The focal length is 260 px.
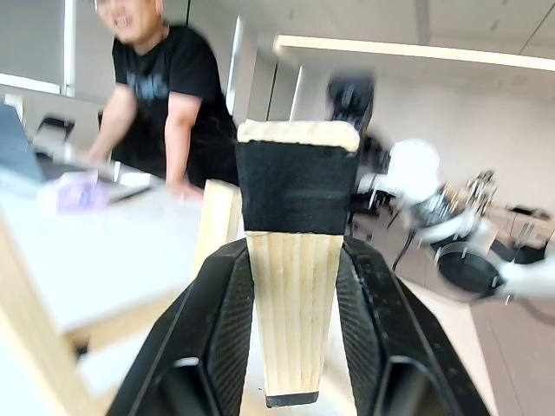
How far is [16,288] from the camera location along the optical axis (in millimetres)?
126

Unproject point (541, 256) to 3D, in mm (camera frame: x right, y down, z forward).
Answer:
(289, 35, 297)

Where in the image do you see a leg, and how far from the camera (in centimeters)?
(293, 303), 9.4 centimeters

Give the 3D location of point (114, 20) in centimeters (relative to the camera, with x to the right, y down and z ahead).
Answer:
(-56.1, -66.5, 84.7)

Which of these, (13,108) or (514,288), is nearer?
(514,288)

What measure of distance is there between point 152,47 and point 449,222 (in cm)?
110.1

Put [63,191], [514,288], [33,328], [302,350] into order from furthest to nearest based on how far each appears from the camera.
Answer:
1. [63,191]
2. [514,288]
3. [33,328]
4. [302,350]

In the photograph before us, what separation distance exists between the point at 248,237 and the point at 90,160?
1358 mm

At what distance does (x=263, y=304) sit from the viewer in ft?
0.31

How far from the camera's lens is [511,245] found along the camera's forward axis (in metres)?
0.31

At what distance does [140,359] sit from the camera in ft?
0.18

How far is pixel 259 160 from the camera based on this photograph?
0.07 metres

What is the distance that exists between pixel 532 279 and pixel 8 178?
117.1 centimetres

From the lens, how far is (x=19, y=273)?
0.13 m

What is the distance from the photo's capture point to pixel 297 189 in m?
0.07

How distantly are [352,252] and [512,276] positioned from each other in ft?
1.07

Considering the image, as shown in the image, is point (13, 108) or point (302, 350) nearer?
point (302, 350)

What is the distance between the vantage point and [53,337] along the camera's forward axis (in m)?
0.14
